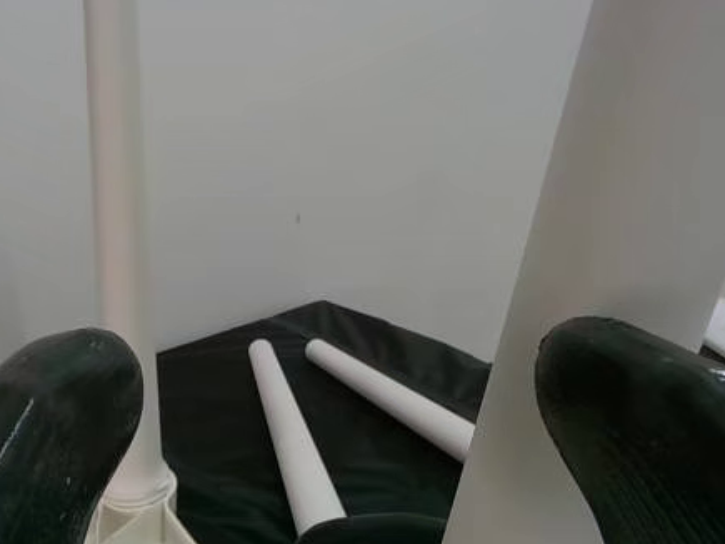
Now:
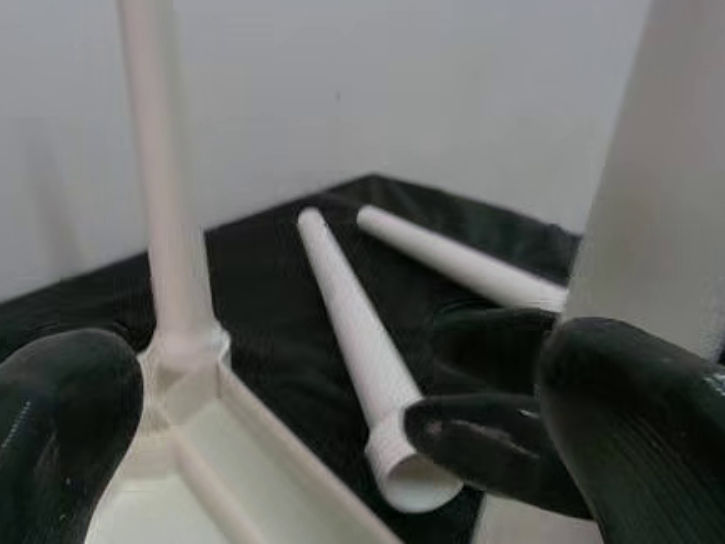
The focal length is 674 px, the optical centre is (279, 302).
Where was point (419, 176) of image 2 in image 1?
[366, 307]
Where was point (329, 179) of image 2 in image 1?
[280, 304]
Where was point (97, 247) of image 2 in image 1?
hidden
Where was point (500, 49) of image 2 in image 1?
[443, 194]
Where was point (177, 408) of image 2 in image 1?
out of view
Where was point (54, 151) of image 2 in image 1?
[14, 276]
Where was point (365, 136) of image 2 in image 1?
[317, 269]
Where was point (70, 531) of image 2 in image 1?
on the gripper
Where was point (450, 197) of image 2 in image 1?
[395, 331]
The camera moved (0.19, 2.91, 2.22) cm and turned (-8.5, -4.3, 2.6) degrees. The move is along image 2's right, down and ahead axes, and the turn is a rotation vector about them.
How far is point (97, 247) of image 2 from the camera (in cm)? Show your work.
Match in image 1: hidden, so can't triangulate
Depth: about 64.1 cm
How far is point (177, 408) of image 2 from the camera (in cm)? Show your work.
Match in image 1: out of view, so can't triangulate
Depth: about 39.4 cm
